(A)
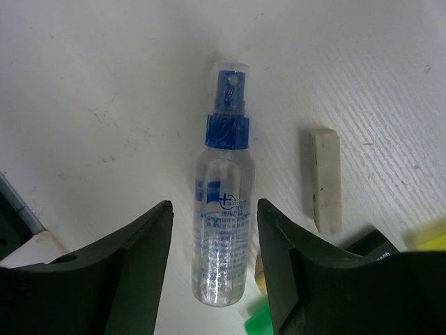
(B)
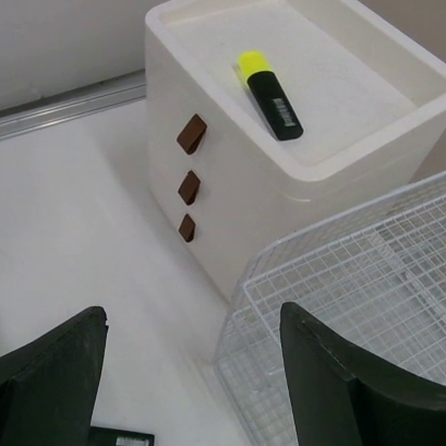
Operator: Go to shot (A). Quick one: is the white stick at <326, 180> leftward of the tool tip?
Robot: No
